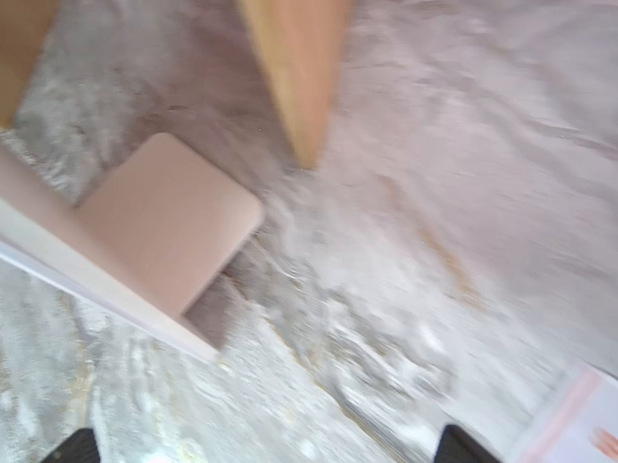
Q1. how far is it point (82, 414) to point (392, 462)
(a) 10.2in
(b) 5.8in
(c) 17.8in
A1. a

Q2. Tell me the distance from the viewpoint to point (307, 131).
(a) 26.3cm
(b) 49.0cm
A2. a

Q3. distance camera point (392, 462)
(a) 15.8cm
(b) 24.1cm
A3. b

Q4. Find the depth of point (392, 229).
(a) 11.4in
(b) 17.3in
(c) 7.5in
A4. a

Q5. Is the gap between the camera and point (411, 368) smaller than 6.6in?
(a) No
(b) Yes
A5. a

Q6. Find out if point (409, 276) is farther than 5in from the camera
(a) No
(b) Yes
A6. b

